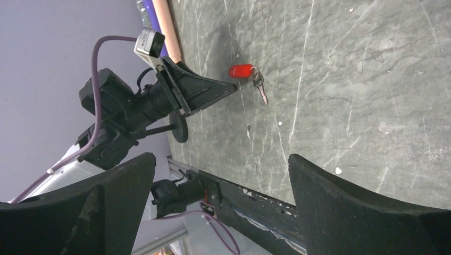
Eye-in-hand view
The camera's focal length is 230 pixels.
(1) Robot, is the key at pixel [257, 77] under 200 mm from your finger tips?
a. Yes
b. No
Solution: b.
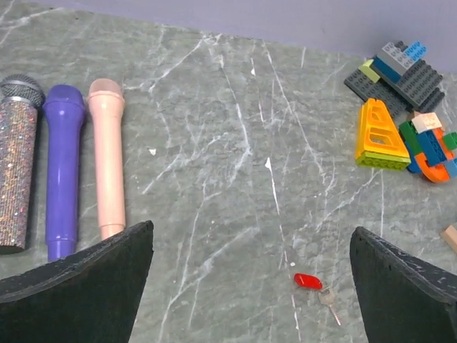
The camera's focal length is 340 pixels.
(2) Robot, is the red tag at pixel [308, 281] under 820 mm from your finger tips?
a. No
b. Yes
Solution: b.
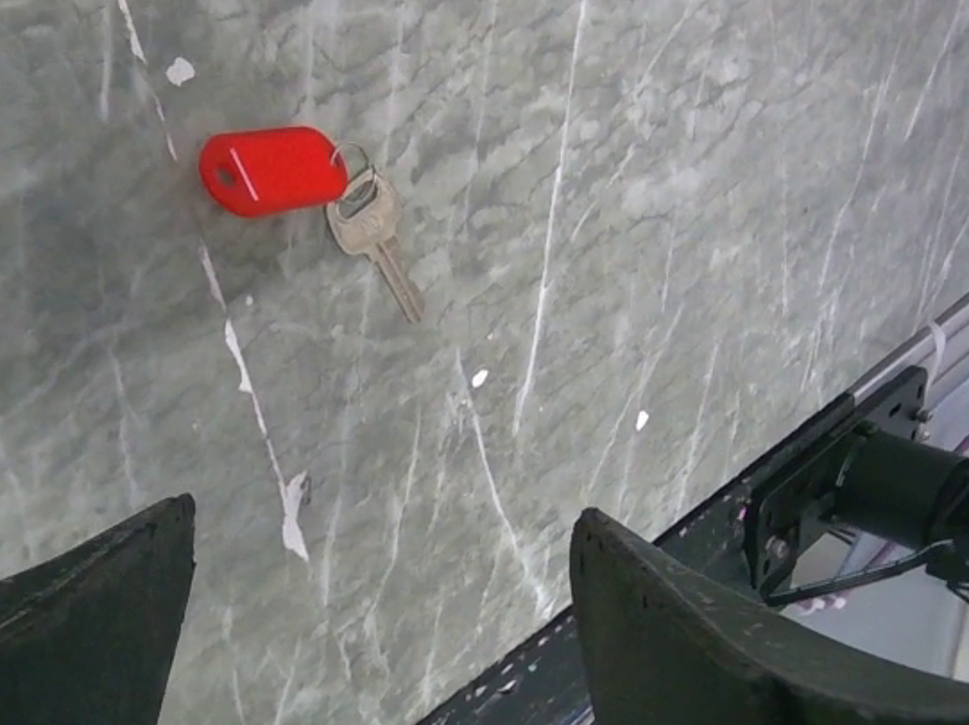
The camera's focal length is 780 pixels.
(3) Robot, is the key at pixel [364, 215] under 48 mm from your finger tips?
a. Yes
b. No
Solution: b.
